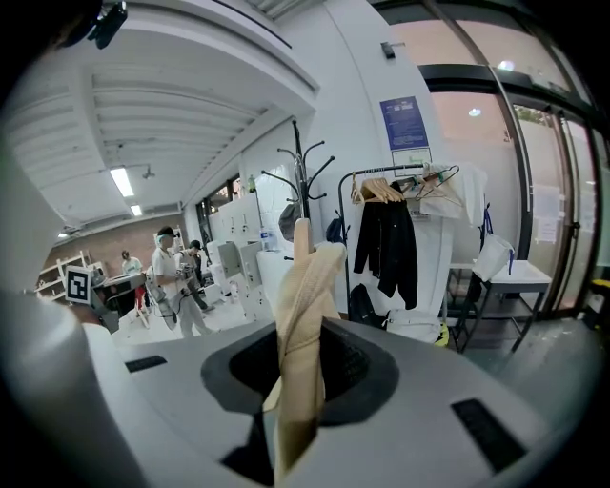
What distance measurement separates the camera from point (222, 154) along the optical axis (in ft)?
6.610

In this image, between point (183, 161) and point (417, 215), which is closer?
point (417, 215)

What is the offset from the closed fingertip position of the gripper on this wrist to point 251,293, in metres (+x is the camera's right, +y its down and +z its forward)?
(-0.678, 0.566, 1.614)

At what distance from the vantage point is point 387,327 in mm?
1049

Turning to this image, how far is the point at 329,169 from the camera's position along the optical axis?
4.029ft

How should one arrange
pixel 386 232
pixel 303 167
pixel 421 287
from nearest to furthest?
pixel 303 167, pixel 386 232, pixel 421 287

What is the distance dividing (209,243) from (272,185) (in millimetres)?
2284

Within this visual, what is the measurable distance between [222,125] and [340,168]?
1.593 metres

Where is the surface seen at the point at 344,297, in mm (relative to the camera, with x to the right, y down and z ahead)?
(418, 564, 1439)

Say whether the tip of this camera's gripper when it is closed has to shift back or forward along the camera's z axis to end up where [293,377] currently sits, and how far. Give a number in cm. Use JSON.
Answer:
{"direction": "back", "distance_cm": 2.7}

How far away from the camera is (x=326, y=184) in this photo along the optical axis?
1.283m

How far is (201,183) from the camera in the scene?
107.99 inches

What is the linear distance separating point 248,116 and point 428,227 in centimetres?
221.0

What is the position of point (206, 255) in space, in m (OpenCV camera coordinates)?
(-2.952, 0.340, 3.816)

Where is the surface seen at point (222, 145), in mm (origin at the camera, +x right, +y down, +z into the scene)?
(-1298, -1566, 1821)

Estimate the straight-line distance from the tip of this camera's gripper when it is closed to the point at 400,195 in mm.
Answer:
881

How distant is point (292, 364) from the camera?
0.083 m

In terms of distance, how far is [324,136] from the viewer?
3.825 feet

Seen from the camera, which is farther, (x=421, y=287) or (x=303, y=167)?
(x=421, y=287)

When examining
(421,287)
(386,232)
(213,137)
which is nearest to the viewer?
(386,232)

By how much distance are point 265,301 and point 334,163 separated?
1613 millimetres

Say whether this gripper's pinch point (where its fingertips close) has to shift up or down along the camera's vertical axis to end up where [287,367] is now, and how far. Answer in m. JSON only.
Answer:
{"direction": "down", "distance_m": 0.034}

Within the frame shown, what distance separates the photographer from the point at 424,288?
99.8 centimetres

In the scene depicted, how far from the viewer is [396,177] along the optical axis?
92.7 centimetres

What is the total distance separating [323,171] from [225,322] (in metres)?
2.631

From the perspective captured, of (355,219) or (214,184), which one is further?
(214,184)

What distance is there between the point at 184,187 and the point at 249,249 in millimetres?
3678
